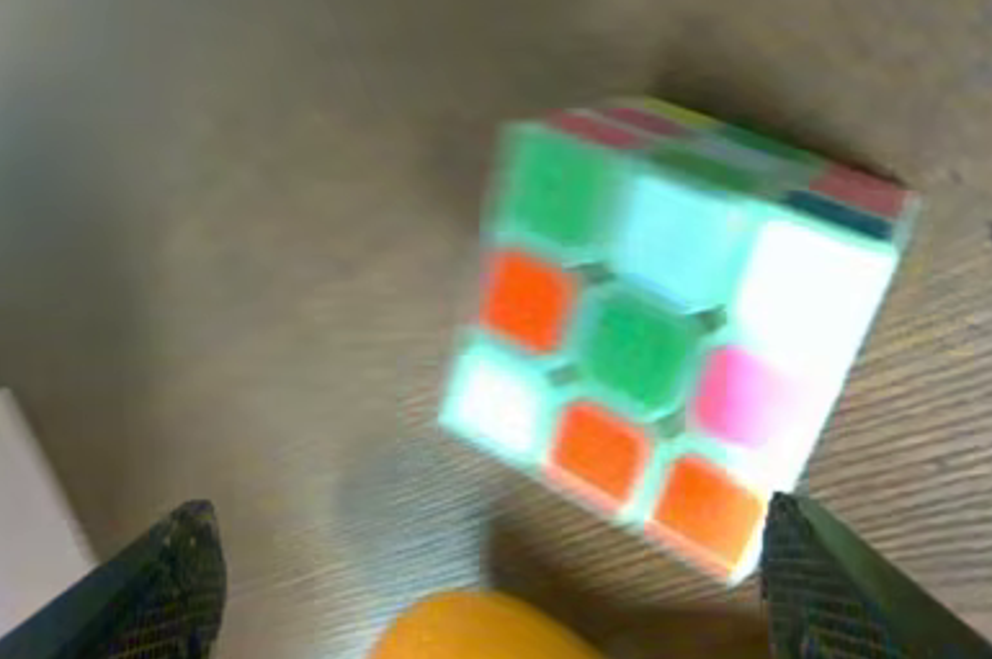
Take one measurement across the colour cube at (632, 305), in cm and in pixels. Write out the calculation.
True span ≈ 5.5 cm
Opposite edges: (488, 244), (837, 393)
Apparent span = √((837 - 488)² + (393 - 244)²) = 379 px
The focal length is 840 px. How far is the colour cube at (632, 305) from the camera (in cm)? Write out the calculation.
Depth = focal length · true span / apparent span = 840 · 5.5 / 379 = 12.2 cm
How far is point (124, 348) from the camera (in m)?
0.286
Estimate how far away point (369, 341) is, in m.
0.229
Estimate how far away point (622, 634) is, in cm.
20.7
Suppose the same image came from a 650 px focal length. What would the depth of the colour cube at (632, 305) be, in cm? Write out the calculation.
Depth = focal length · true span / apparent span = 650 · 5.5 / 379 = 9.4 cm
